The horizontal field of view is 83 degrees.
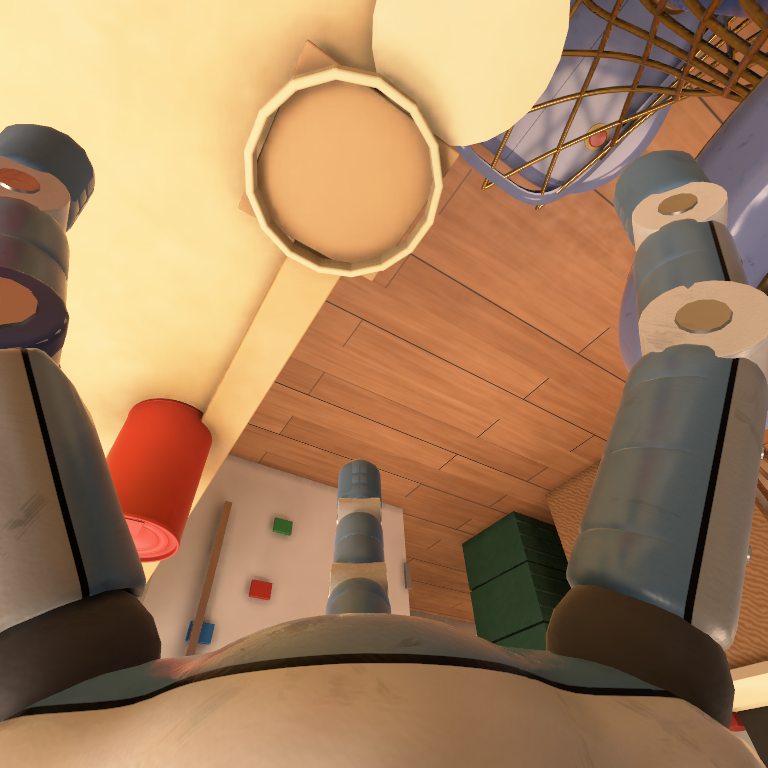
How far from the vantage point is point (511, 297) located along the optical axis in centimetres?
142.4

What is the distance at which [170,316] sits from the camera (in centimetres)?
34.4

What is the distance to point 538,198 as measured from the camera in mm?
933

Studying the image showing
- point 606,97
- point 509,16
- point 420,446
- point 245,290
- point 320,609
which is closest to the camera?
point 509,16

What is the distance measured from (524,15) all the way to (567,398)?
1.707 m

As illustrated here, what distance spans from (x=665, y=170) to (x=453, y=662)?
10.9cm

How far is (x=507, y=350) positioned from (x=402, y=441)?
0.628m

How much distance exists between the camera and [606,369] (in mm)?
1661

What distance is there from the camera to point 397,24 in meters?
0.217

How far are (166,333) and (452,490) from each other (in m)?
2.013

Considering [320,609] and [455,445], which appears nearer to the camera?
[320,609]

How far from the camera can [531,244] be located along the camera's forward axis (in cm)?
129.8

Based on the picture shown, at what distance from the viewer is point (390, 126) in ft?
0.804

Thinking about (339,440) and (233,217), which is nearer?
(233,217)

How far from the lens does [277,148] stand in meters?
0.251

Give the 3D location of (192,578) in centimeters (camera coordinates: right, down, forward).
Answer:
(-68.1, 69.2, 154.6)

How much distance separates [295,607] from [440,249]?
1418 millimetres

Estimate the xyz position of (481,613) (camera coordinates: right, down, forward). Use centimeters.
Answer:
(51.4, 120.9, 228.9)

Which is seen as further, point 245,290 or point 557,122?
point 557,122

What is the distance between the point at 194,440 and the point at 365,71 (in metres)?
0.321

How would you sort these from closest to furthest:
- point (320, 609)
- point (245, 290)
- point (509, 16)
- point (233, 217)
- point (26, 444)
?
1. point (26, 444)
2. point (509, 16)
3. point (233, 217)
4. point (245, 290)
5. point (320, 609)

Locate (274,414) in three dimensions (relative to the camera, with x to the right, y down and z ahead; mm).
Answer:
(-448, 125, 1776)

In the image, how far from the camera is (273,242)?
305 millimetres
